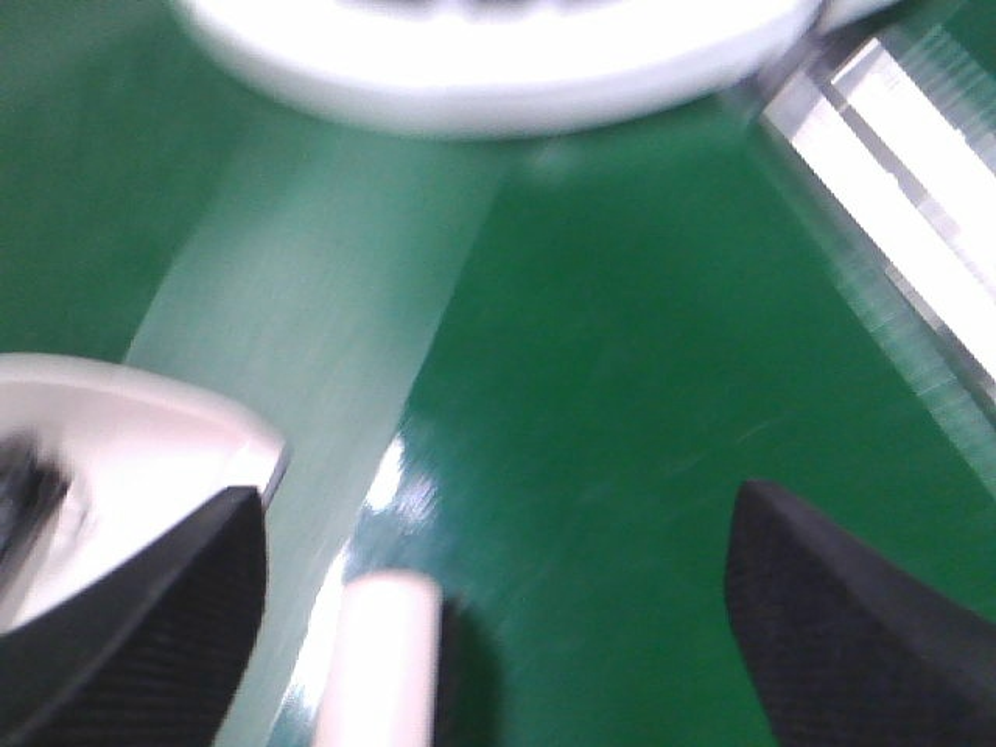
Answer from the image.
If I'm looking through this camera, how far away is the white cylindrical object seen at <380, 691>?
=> 259 millimeters
